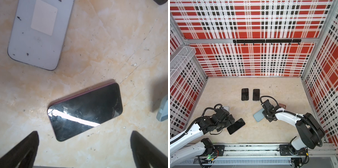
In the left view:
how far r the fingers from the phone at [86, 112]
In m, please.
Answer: 0.089 metres
